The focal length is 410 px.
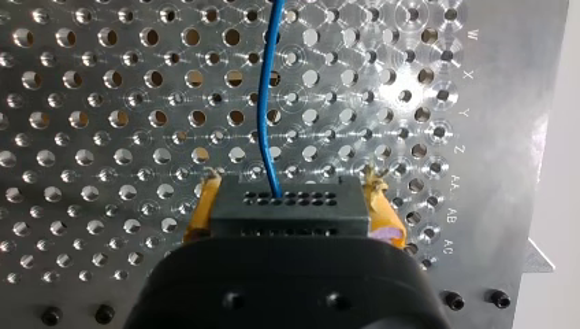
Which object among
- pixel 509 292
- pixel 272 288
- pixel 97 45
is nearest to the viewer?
pixel 272 288

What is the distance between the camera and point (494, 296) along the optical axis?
261mm

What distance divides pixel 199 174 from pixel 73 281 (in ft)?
0.324

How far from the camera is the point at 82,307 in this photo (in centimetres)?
24.4

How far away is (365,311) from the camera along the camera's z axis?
0.234 feet

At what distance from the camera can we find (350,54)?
8.40 inches

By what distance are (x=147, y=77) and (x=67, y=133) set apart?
0.170 feet

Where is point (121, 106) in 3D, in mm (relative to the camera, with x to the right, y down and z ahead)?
(-87, -33, 213)

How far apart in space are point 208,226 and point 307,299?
0.149 ft

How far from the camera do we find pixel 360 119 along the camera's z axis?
0.224 meters

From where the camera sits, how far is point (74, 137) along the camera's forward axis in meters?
0.216

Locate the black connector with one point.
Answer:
(290, 200)

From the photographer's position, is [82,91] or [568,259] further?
[568,259]

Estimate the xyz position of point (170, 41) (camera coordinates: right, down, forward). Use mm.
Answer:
(-59, -64, 206)

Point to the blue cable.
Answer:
[264, 96]

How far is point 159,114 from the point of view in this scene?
0.216 metres

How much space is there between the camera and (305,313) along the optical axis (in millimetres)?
71

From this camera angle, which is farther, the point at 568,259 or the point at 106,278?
the point at 568,259

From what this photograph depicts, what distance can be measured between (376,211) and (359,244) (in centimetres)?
3.5
